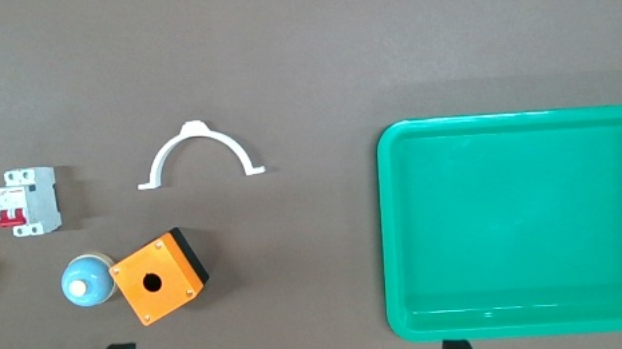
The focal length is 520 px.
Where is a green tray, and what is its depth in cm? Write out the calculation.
Position in the image: (527, 221)
Opposite edges: (522, 112), (535, 335)
Apparent size = sqrt((535 - 522)^2 + (335 - 112)^2) = 223 px
Actual size ≈ 26.1 cm
Distance = focal length * actual size / apparent size = 520 * 26.1 / 223 = 60.9 cm
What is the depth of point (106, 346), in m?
0.65
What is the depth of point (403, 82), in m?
0.61
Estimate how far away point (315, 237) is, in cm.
62.9
